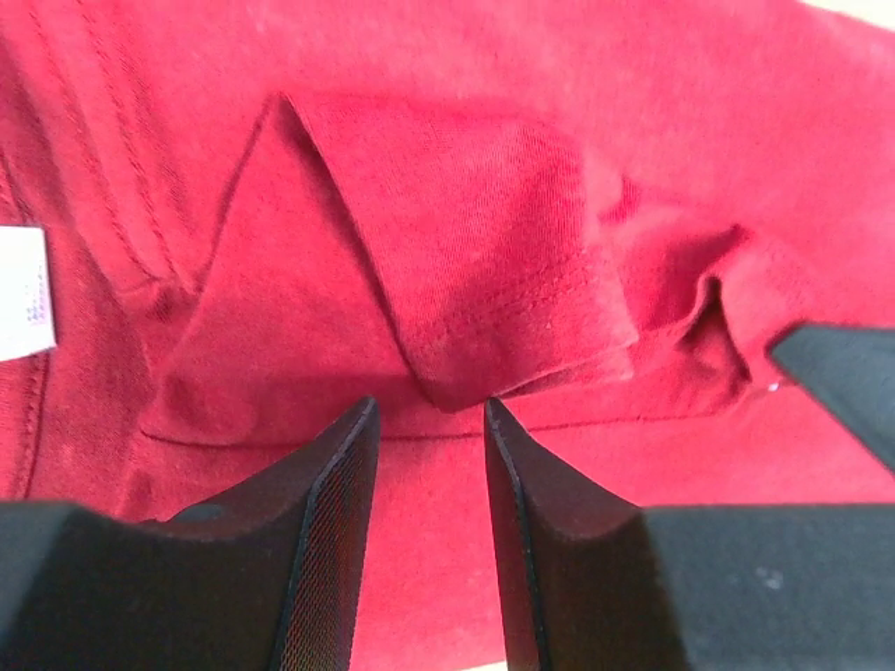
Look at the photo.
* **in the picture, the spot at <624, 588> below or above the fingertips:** below
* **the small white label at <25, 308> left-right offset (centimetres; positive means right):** -8.0
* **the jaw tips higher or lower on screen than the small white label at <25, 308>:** lower
